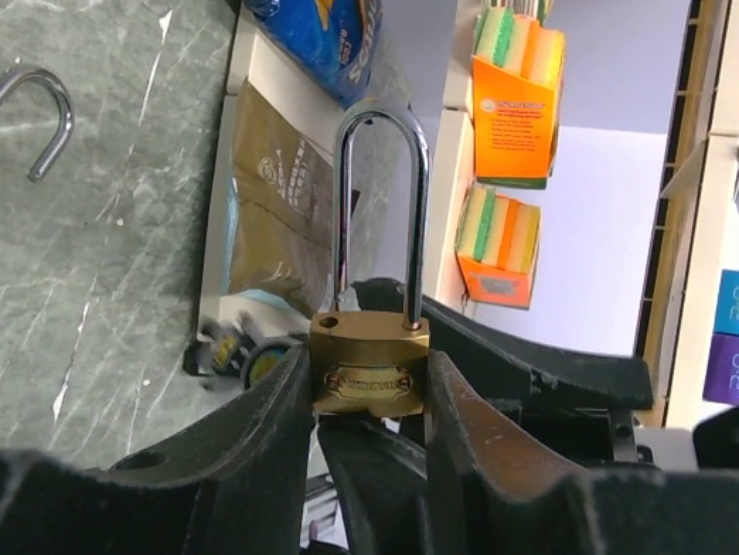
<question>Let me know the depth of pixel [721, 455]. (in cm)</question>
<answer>20.5 centimeters</answer>
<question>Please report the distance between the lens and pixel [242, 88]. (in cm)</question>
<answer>49.4 centimeters</answer>
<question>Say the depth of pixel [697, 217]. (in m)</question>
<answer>0.382 meters</answer>
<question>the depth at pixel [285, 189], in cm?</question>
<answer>57.2 centimeters</answer>
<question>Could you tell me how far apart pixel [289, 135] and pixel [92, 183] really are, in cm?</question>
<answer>21.9 centimeters</answer>
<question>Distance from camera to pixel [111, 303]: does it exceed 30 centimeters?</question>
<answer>yes</answer>
